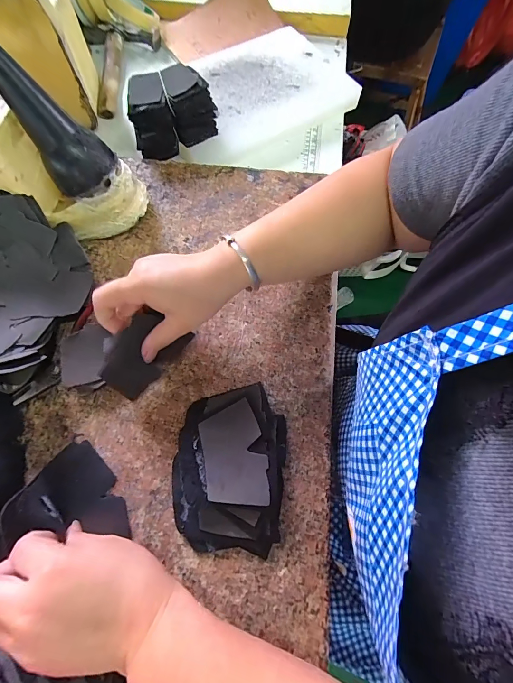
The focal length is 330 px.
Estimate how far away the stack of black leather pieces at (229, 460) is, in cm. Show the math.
Opposite edges: (232, 389), (220, 551)
True size ≈ 14.7 cm
Size in the image = √((232 - 220)² + (551 - 389)²) = 162 px
Distance = focal length × true size / size in the image = 330 × 14.7 / 162 = 29.9 cm
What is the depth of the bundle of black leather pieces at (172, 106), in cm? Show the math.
Opposite edges: (172, 65), (172, 158)
True size ≈ 12.5 cm
Size in the image = 158 - 65 = 93 px
Distance = focal length × true size / size in the image = 330 × 12.5 / 93 = 44.4 cm
